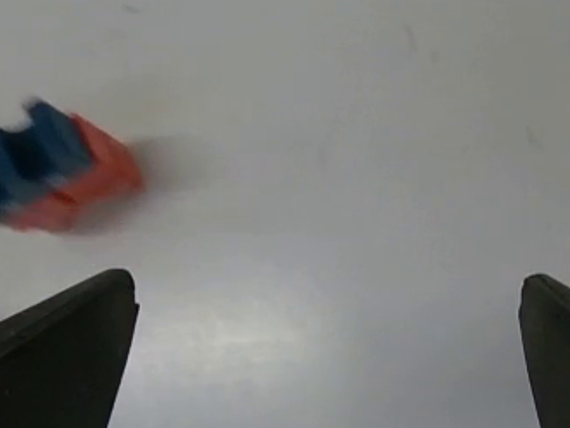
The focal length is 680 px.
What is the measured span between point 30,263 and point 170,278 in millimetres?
84

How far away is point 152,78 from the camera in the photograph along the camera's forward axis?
41.3 centimetres

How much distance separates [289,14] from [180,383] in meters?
0.22

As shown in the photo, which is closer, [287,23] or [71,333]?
[71,333]

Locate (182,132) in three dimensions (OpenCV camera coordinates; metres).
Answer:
(-0.059, -0.048, 0.403)

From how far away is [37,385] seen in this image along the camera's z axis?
11.0 cm

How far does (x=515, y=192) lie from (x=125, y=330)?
0.883 feet

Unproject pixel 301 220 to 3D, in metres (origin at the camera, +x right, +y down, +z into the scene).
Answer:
(0.010, 0.003, 0.381)

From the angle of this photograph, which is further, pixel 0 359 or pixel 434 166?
pixel 434 166

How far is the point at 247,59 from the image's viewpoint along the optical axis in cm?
40.4

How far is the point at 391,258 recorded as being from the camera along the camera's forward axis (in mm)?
368

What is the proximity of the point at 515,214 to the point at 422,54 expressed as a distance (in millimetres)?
107

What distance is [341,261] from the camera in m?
0.37

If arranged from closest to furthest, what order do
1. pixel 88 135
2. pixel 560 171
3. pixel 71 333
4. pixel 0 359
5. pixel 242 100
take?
pixel 0 359
pixel 71 333
pixel 88 135
pixel 560 171
pixel 242 100

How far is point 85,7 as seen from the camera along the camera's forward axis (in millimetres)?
430

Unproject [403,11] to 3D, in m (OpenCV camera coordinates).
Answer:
(0.070, -0.119, 0.392)

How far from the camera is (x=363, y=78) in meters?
0.39

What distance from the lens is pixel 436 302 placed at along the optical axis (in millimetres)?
359

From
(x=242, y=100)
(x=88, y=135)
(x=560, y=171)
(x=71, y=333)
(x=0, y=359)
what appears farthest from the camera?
(x=242, y=100)

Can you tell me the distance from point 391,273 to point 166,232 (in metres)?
0.13

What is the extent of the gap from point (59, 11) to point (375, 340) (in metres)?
0.28

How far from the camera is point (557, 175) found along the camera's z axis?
35.9cm
